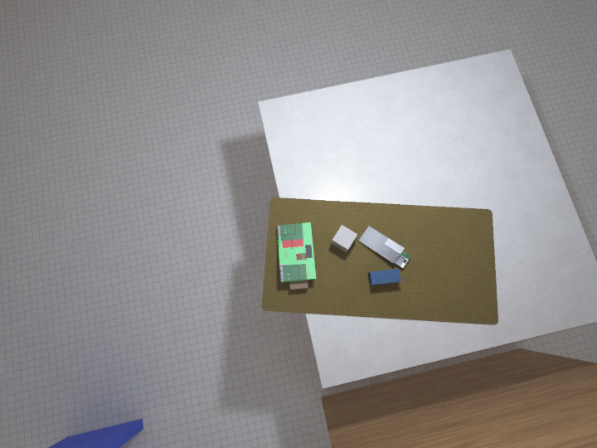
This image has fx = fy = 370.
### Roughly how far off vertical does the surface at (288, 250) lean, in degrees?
80°

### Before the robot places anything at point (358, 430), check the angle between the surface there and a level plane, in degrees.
90°

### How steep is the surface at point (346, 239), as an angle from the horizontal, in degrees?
0°

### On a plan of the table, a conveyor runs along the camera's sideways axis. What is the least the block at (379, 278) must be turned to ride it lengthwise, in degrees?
6°

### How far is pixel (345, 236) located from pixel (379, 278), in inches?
6.1 in

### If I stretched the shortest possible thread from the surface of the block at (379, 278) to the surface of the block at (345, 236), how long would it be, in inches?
3.5 in

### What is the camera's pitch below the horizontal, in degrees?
77°

